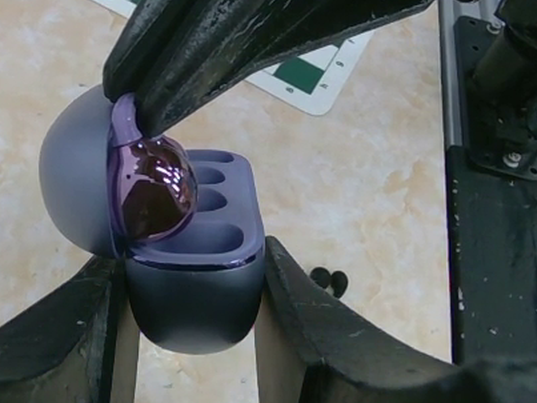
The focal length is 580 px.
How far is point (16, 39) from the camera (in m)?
0.478
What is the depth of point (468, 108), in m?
0.506
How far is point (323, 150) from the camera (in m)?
0.463
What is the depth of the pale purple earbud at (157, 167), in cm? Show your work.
Actual size ≈ 1.4 cm
Edge pixels: (108, 172), (190, 164)
Apparent size = sqrt((190 - 108)^2 + (172 - 164)^2) = 82 px
Distance = focal length * actual size / apparent size = 580 * 1.4 / 82 = 9.9 cm
